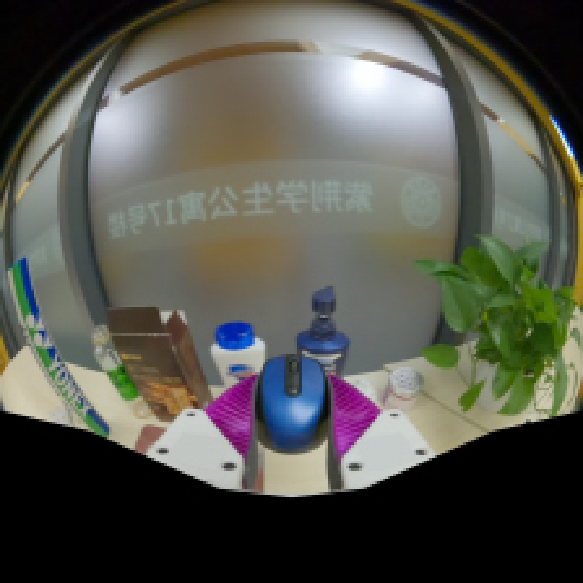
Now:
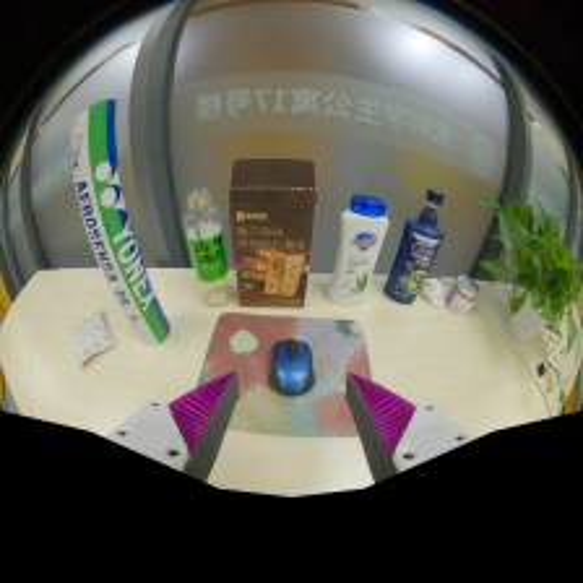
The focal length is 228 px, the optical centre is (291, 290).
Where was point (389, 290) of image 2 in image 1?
hidden
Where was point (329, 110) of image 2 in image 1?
[216, 212]
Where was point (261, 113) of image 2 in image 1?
[157, 228]
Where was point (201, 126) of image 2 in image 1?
[115, 245]
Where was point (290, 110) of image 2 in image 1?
[180, 220]
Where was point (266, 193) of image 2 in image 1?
[133, 339]
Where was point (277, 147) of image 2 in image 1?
[176, 262]
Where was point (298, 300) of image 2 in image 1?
hidden
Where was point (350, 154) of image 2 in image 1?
[247, 257]
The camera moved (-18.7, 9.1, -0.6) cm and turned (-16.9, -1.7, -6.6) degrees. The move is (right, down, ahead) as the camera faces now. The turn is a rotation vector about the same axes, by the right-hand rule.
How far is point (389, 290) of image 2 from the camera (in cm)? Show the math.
In image 1: hidden, so can't triangulate
Depth by eye ≈ 43.9 cm
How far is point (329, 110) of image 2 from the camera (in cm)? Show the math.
In image 1: (216, 212)
Lens distortion: too large to triangulate
Depth by eye ≈ 35.3 cm
